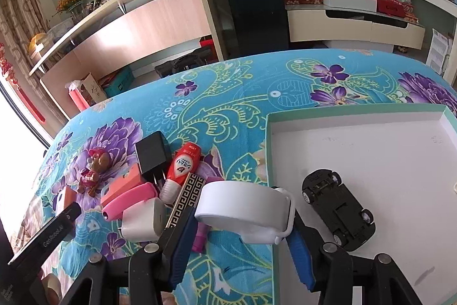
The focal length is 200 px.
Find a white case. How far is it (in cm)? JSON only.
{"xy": [242, 207], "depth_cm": 8.7}
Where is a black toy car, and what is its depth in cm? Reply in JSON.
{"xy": [338, 212], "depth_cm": 13.2}
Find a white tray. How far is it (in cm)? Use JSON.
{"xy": [382, 145], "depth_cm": 18.1}
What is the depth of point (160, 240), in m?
0.08
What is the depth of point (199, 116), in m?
0.27
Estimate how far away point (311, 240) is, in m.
0.08
